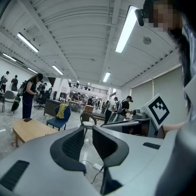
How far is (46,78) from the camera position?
14.474 feet

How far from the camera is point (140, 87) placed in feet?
10.030

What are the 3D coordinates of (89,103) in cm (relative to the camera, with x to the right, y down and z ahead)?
(-69.4, 48.6, 461.9)

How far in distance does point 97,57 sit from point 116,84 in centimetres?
300.3

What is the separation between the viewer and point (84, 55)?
2.164 meters

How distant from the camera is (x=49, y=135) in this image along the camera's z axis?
53 millimetres

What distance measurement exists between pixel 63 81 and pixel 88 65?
10.307 ft

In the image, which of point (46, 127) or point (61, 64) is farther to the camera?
point (61, 64)

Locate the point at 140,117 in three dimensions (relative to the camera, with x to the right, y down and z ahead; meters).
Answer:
(0.115, 0.049, 0.135)

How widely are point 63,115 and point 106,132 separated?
154.3 centimetres

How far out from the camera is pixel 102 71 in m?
3.099

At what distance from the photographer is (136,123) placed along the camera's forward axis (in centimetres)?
12.0

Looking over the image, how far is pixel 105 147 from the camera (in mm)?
71

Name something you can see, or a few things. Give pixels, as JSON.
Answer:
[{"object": "table", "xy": [30, 130]}]

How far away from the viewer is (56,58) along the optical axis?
2.310 metres

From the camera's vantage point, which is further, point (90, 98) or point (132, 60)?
point (90, 98)

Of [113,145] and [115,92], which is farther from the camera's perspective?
[115,92]

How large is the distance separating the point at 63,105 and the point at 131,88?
161.23 inches
